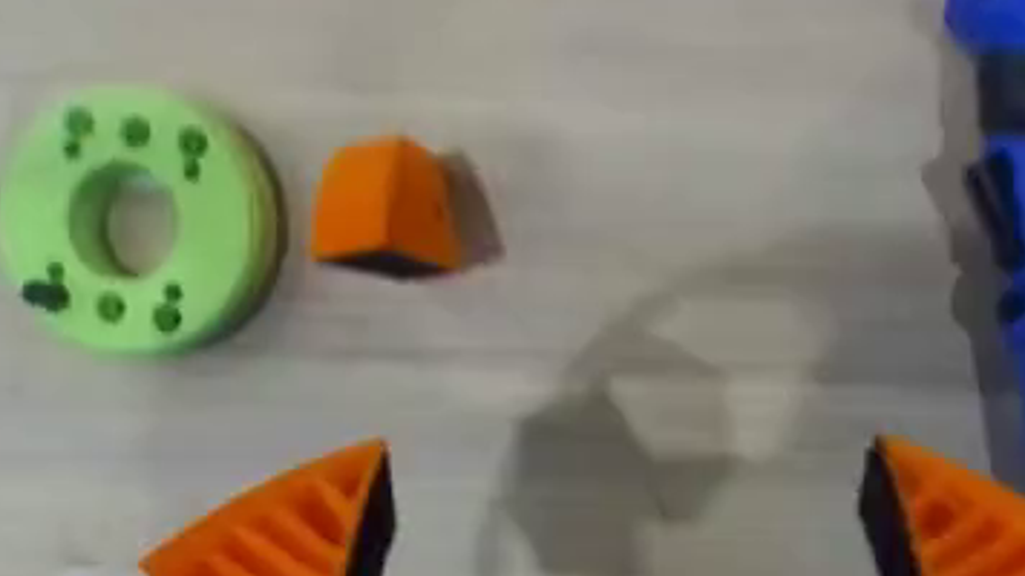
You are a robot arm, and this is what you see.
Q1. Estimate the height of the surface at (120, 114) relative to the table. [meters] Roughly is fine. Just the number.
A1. 0.02

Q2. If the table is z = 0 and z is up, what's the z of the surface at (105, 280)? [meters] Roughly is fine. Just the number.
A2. 0.02

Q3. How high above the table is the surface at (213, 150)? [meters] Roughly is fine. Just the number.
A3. 0.02

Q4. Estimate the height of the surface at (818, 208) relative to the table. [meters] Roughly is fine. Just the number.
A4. 0.00

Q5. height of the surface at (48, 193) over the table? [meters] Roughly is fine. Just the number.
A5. 0.02

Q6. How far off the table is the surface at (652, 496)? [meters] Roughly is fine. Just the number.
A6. 0.00

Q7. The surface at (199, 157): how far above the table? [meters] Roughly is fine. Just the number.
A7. 0.02

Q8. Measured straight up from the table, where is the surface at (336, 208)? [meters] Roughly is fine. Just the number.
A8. 0.08

